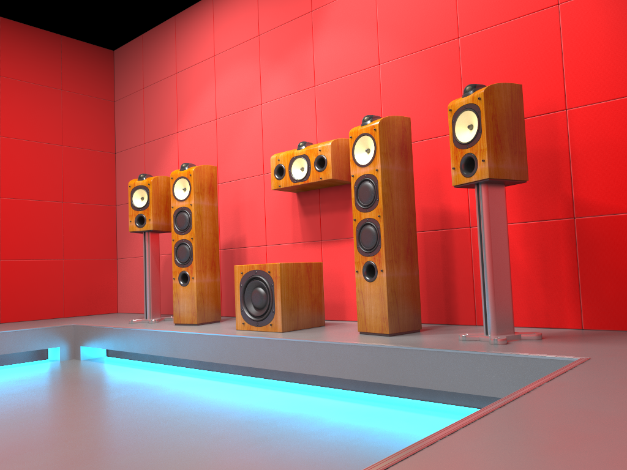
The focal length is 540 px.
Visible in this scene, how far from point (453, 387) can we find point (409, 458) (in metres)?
1.17

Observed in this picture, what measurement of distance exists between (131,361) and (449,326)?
7.05 ft

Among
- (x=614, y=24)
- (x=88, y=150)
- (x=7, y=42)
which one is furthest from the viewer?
(x=88, y=150)

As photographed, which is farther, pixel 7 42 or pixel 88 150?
pixel 88 150

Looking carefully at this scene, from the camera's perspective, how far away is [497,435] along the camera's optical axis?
971 mm

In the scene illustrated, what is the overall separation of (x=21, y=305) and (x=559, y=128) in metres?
4.13

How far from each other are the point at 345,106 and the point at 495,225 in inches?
57.2

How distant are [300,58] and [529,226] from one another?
6.17ft

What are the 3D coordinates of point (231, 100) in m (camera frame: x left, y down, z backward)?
(0.61, -1.00, -4.05)

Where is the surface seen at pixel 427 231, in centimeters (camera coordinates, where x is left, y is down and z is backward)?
(-62, -2, -294)

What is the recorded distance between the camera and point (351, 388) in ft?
8.27

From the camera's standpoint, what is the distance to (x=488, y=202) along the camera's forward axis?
2.21m

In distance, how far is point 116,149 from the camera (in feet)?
16.8

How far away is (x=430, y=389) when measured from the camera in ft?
7.39

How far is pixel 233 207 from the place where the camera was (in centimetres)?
400

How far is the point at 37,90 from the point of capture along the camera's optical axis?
4.64 m

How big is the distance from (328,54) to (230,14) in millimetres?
1089

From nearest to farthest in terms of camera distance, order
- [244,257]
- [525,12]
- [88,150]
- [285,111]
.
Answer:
[525,12] < [285,111] < [244,257] < [88,150]

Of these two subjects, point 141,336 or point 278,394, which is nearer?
point 278,394

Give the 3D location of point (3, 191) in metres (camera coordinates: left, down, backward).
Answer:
(2.50, -0.35, -4.37)

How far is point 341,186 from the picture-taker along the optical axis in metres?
3.34

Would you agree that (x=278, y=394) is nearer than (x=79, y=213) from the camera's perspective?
Yes

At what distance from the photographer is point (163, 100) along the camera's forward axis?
15.2 ft
